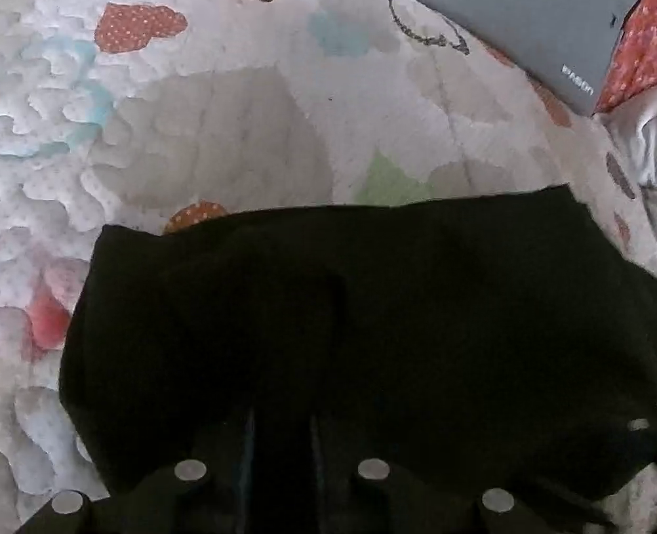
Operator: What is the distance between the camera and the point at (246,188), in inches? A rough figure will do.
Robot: 7 in
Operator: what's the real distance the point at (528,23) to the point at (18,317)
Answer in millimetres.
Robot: 567 mm
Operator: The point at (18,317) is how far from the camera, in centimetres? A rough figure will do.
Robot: 10 cm
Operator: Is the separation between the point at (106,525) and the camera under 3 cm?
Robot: no
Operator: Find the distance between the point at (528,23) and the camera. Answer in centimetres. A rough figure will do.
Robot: 40 cm
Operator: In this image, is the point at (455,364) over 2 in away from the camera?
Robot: yes
